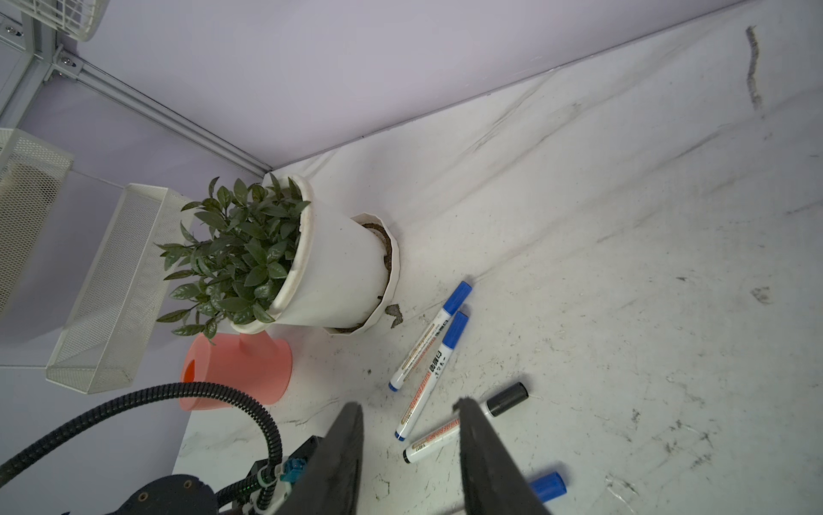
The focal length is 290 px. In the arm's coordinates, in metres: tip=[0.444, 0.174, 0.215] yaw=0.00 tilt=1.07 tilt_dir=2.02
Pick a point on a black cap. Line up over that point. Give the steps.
Black cap: pixel (512, 395)
Where the gripper would land: (550, 402)
Error right in the picture ~ -0.026 m
Error up in the picture ~ 0.005 m
Picture right, in the arm's axes = (cos(yaw), sin(yaw)) = (cos(0.00), sin(0.00)) = (1.000, 0.000)
Picture up, in the arm's axes = (-sin(yaw), cos(yaw)) = (0.000, 1.000)
Move = error right * picture right + error up * picture up = -0.026 * (1.000, 0.000) + 0.005 * (0.000, 1.000) = (-0.026, 0.005) m
New position = tip + move = (0.444, 0.174) + (-0.026, 0.005) = (0.418, 0.179) m
Distance to move = sqrt((-0.026)**2 + 0.005**2) = 0.026 m
Lined up before moving (within 0.02 m)? 0.026 >= 0.02, so no
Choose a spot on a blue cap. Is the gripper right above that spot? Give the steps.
Blue cap: pixel (452, 304)
Where the gripper would land: (550, 402)
Error right in the picture ~ -0.074 m
Error up in the picture ~ 0.085 m
Picture right, in the arm's axes = (cos(yaw), sin(yaw)) = (cos(0.00), sin(0.00)) = (1.000, 0.000)
Picture up, in the arm's axes = (-sin(yaw), cos(yaw)) = (0.000, 1.000)
Move = error right * picture right + error up * picture up = -0.074 * (1.000, 0.000) + 0.085 * (0.000, 1.000) = (-0.074, 0.085) m
New position = tip + move = (0.444, 0.174) + (-0.074, 0.085) = (0.370, 0.259) m
Distance to move = sqrt((-0.074)**2 + 0.085**2) = 0.113 m
Lined up (within 0.02 m)? 0.113 >= 0.02, so no
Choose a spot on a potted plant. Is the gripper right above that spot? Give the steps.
Potted plant: pixel (287, 263)
Where the gripper would land: (550, 402)
Error right in the picture ~ -0.178 m
Error up in the picture ~ 0.112 m
Picture right, in the arm's axes = (cos(yaw), sin(yaw)) = (cos(0.00), sin(0.00)) = (1.000, 0.000)
Picture up, in the arm's axes = (-sin(yaw), cos(yaw)) = (0.000, 1.000)
Move = error right * picture right + error up * picture up = -0.178 * (1.000, 0.000) + 0.112 * (0.000, 1.000) = (-0.178, 0.112) m
New position = tip + move = (0.444, 0.174) + (-0.178, 0.112) = (0.266, 0.286) m
Distance to move = sqrt((-0.178)**2 + 0.112**2) = 0.210 m
Lined up (within 0.02 m)? 0.210 >= 0.02, so no
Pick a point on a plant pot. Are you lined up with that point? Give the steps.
Plant pot: pixel (332, 290)
Where the gripper would land: (550, 402)
Error right in the picture ~ -0.176 m
Error up in the picture ~ 0.100 m
Picture right, in the arm's axes = (cos(yaw), sin(yaw)) = (cos(0.00), sin(0.00)) = (1.000, 0.000)
Picture up, in the arm's axes = (-sin(yaw), cos(yaw)) = (0.000, 1.000)
Move = error right * picture right + error up * picture up = -0.176 * (1.000, 0.000) + 0.100 * (0.000, 1.000) = (-0.176, 0.100) m
New position = tip + move = (0.444, 0.174) + (-0.176, 0.100) = (0.268, 0.274) m
Distance to move = sqrt((-0.176)**2 + 0.100**2) = 0.202 m
Lined up (within 0.02 m)? 0.202 >= 0.02, so no
